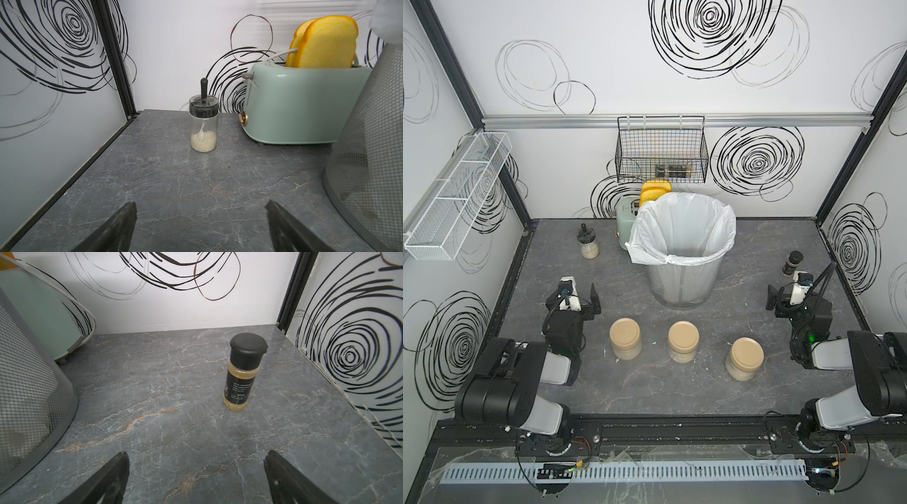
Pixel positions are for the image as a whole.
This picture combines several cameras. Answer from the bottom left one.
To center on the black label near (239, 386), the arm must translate right.
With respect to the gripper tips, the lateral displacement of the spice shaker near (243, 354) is 50 mm right.
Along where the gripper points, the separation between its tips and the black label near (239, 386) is 102 mm.
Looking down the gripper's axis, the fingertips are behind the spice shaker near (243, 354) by 89 mm.
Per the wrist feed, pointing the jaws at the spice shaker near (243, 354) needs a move up.
